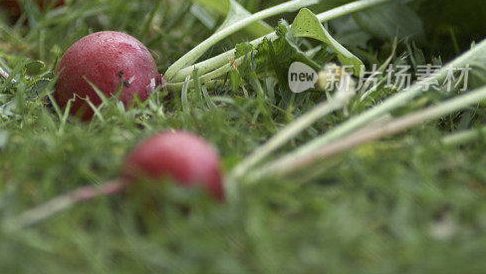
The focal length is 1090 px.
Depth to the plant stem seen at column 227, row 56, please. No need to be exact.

12 inches

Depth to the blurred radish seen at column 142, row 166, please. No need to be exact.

10 inches

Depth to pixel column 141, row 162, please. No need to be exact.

10 inches

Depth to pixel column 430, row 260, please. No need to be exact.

9 inches

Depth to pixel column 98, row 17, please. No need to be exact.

15 inches

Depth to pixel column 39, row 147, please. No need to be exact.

11 inches

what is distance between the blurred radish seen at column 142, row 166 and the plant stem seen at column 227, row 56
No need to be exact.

3 inches

